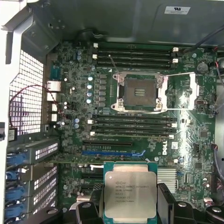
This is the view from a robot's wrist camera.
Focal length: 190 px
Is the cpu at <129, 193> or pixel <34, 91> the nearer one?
The cpu at <129, 193>
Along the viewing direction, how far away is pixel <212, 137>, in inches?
13.0 inches
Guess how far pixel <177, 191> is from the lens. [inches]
12.9 inches
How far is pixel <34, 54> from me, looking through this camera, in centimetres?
28.2 centimetres
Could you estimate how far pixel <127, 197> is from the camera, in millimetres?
142 millimetres
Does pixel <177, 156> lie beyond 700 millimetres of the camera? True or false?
False
